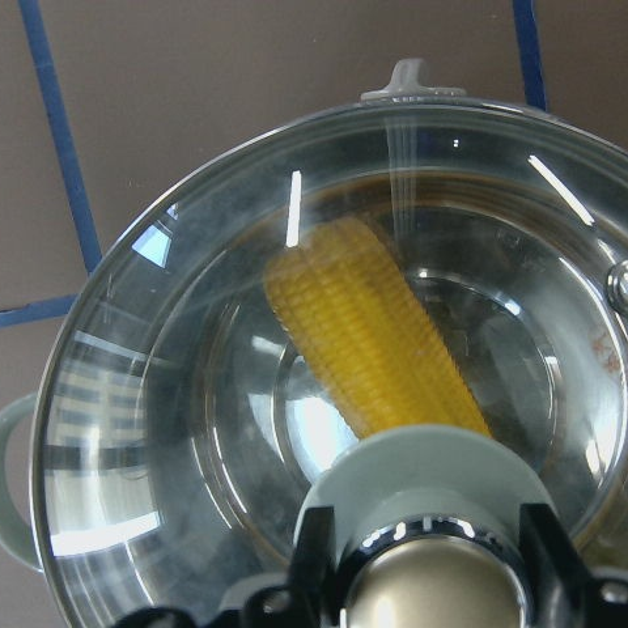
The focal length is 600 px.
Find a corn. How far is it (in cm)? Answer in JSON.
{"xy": [353, 317], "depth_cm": 22.6}
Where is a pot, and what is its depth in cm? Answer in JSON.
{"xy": [615, 336], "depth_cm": 25.2}
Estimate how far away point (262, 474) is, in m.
0.28
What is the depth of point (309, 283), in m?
0.23
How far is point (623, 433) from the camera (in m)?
0.26
